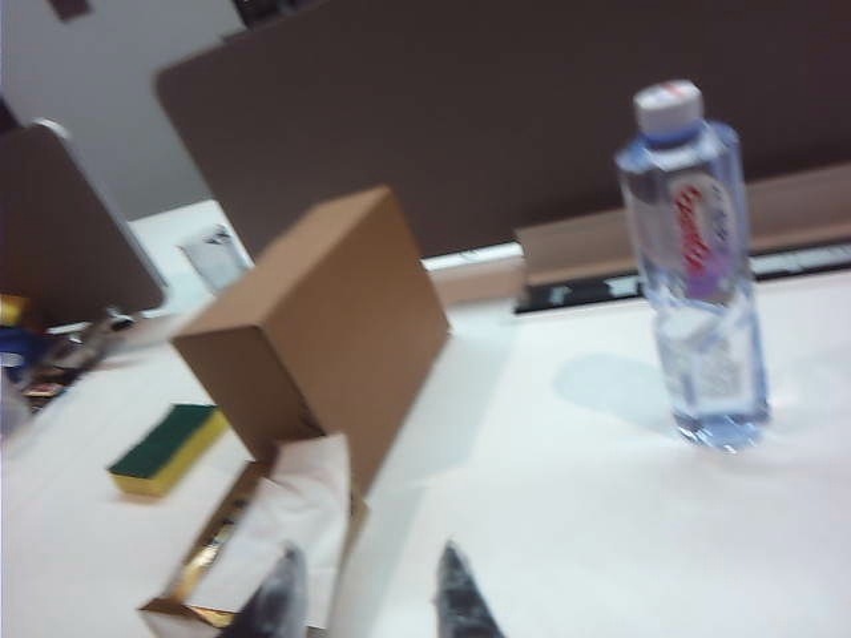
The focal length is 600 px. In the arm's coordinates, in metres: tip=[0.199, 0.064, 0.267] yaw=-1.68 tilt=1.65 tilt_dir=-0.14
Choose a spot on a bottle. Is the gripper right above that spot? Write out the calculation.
Bottle: at (681, 165)
Where the gripper would land: below the image
Gap right in the image ≈ 0.127 m
Gap up in the image ≈ 0.250 m
Image right, in the arm's axes = (cos(yaw), sin(yaw)) = (cos(-1.68), sin(-1.68)) = (-0.109, -0.994)
Image up, in the arm's axes = (-sin(yaw), cos(yaw)) = (0.994, -0.109)
Move = gap right × image right + gap up × image up = 0.127 × (-0.109, -0.994) + 0.250 × (0.994, -0.109) = (0.235, -0.153) m
Target = tip + move = (0.199, 0.064) + (0.235, -0.153) = (0.434, -0.089) m
Length of the move = √(0.235² + (-0.153)²) = 0.280 m
Lined up (within 0.02 m)? 0.280 ≥ 0.02, so no
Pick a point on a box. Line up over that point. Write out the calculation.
Box: at (323, 342)
Where the gripper would land: below the image
Gap right in the image ≈ -0.125 m
Gap up in the image ≈ 0.336 m
Image right, in the arm's axes = (cos(yaw), sin(yaw)) = (cos(-1.68), sin(-1.68)) = (-0.109, -0.994)
Image up, in the arm's axes = (-sin(yaw), cos(yaw)) = (0.994, -0.109)
Move = gap right × image right + gap up × image up = -0.125 × (-0.109, -0.994) + 0.336 × (0.994, -0.109) = (0.348, 0.088) m
Target = tip + move = (0.199, 0.064) + (0.348, 0.088) = (0.547, 0.152) m
Length of the move = √(0.348² + 0.088²) = 0.359 m
Lined up to begin with (within 0.02 m)? 0.359 ≥ 0.02, so no
